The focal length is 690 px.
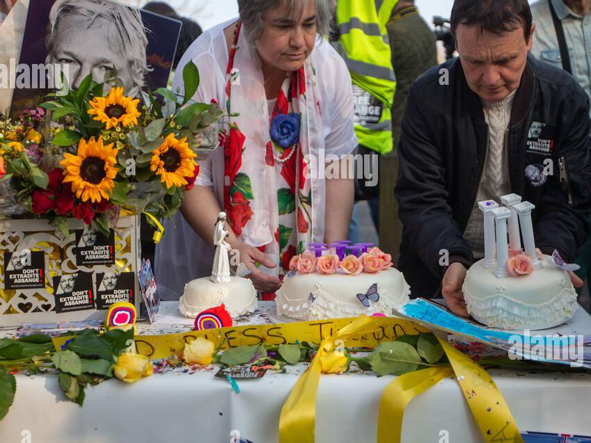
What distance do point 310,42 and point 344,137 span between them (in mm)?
435

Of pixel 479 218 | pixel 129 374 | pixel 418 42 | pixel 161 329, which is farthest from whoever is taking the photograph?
pixel 418 42

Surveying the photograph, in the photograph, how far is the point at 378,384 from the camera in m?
1.46

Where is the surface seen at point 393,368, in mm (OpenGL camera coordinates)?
(213, -319, -1496)

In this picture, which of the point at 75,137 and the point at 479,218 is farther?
the point at 479,218

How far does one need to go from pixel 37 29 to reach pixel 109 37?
0.61 ft

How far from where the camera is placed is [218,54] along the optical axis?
2467 millimetres

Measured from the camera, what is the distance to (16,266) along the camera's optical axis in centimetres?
183

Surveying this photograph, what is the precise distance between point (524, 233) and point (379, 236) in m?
2.55

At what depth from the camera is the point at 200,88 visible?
7.91 feet

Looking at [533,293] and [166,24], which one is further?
[166,24]

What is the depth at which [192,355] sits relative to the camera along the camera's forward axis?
160cm

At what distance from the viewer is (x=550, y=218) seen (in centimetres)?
209

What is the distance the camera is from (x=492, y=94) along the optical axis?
81.6 inches

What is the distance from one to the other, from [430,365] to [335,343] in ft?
0.77

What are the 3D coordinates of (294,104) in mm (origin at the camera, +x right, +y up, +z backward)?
(-4, 424, -2500)

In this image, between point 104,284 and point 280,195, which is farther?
point 280,195

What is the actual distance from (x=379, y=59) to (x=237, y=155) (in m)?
1.84

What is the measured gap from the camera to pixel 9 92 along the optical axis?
1849 mm

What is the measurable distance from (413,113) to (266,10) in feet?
1.94

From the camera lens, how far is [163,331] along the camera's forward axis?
1810mm

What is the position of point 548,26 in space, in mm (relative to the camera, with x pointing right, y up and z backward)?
(1144, 880, -3035)

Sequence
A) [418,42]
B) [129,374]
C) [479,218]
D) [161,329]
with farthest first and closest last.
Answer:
1. [418,42]
2. [479,218]
3. [161,329]
4. [129,374]
